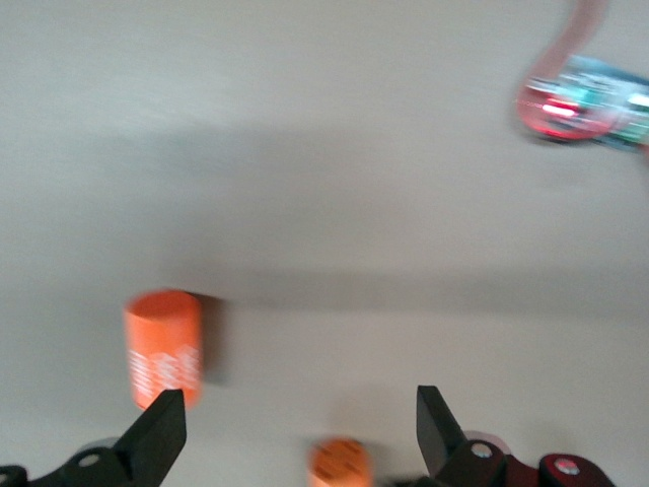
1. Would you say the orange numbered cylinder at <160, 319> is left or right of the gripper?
left
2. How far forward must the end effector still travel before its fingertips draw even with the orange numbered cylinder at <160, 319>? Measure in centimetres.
10.2 centimetres
